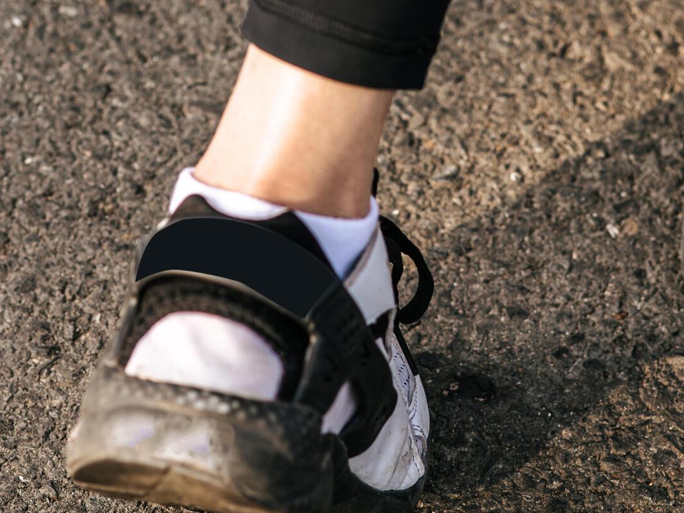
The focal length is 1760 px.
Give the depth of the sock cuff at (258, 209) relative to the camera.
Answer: ~21.8 inches.
